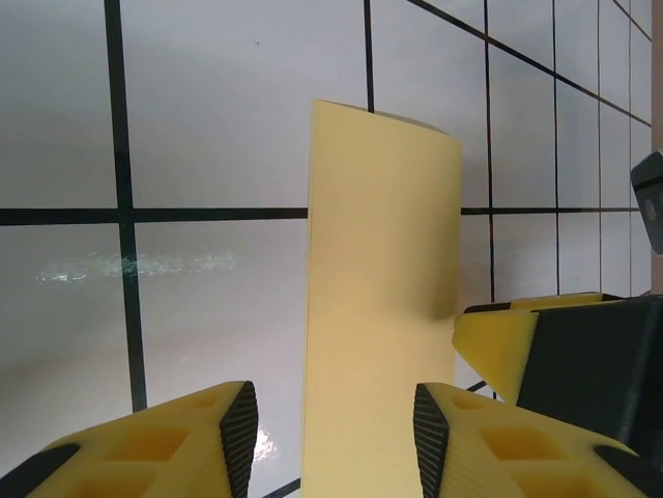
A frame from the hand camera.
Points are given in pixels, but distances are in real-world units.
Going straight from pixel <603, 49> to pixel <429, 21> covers 27.6 cm.
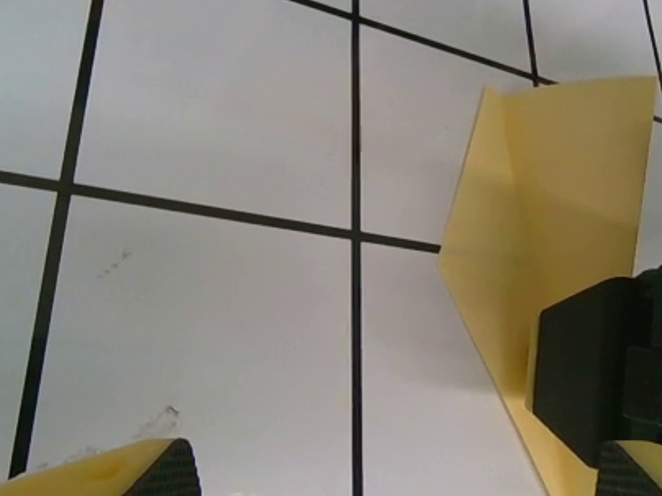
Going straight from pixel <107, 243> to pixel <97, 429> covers 5.6 cm.
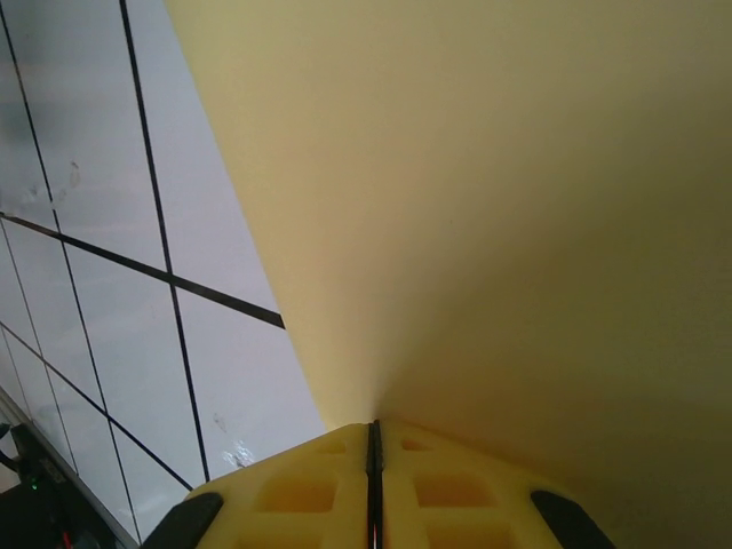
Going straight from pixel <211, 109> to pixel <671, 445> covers 11.5 cm.
